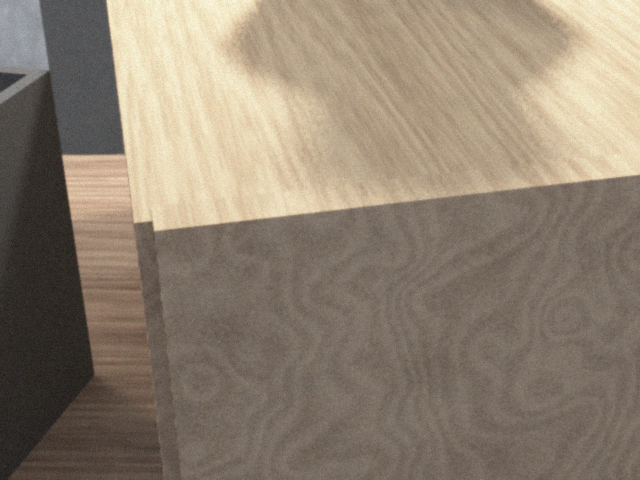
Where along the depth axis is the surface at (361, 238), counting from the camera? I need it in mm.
approximately 224 mm

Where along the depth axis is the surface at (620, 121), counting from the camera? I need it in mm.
approximately 255 mm

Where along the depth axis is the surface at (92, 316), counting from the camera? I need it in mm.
approximately 665 mm

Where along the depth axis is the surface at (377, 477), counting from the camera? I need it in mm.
approximately 253 mm

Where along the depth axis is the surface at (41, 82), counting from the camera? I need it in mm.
approximately 527 mm

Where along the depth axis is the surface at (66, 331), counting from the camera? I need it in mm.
approximately 577 mm

